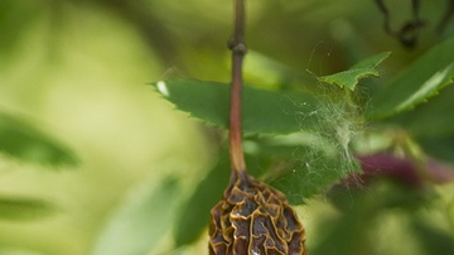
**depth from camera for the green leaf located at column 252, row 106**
19.4cm

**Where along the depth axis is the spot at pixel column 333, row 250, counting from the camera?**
21.9cm

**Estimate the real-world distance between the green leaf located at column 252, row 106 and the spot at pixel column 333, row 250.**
3.1cm

